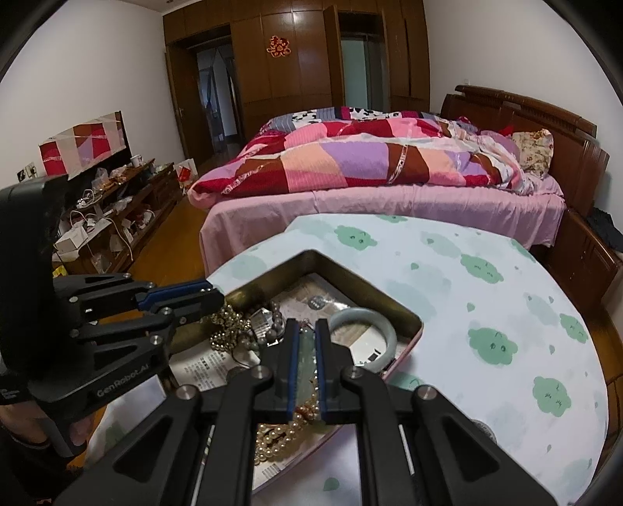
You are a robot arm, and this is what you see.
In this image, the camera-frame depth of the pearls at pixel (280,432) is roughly 14.6 centimetres.
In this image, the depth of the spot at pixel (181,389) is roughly 6.5 centimetres.
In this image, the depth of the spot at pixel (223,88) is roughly 349.8 centimetres.
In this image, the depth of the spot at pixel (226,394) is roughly 6.6 centimetres.
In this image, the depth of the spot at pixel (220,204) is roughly 82.6 centimetres.
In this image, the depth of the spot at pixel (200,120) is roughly 306.2 centimetres.
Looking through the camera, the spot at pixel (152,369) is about 9.5 centimetres away.
